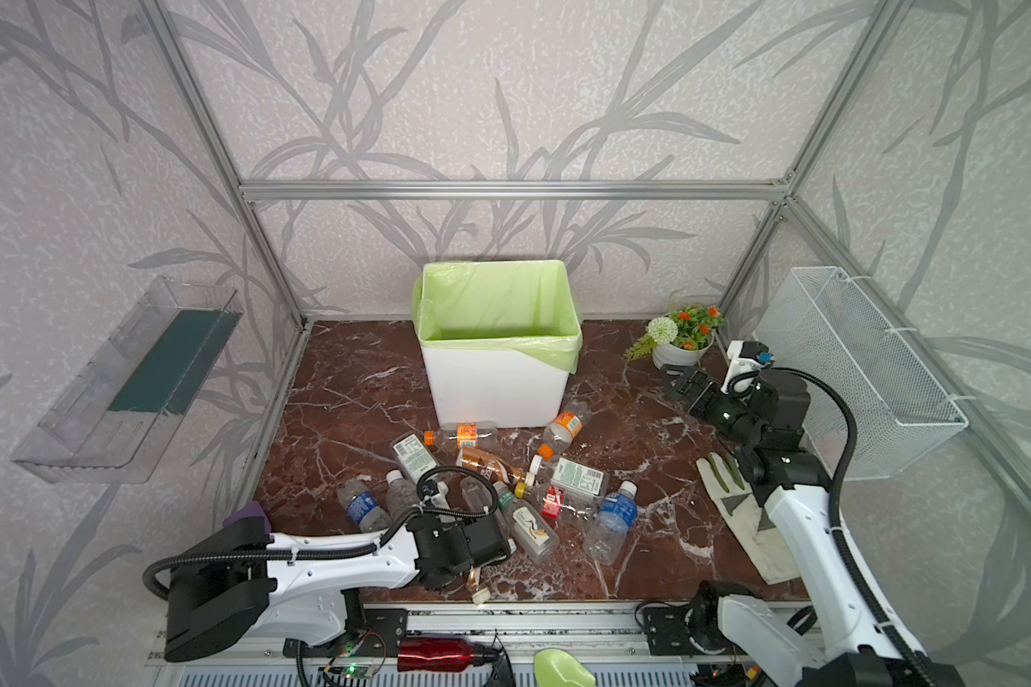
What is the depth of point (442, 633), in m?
0.767
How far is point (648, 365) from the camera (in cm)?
114.9
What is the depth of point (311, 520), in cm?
88.2
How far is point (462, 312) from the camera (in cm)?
99.5
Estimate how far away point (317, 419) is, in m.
1.033
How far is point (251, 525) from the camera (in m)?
0.455
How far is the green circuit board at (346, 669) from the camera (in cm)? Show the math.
Physical span ≈ 9.0 cm
Edges: (317, 669), (374, 669)
Span in pixels = 374 - 317 = 57 px
Focal length ≈ 440 px
Depth = focal length * physical span / span in pixels = 440 * 9.0 / 57 = 69.5 cm
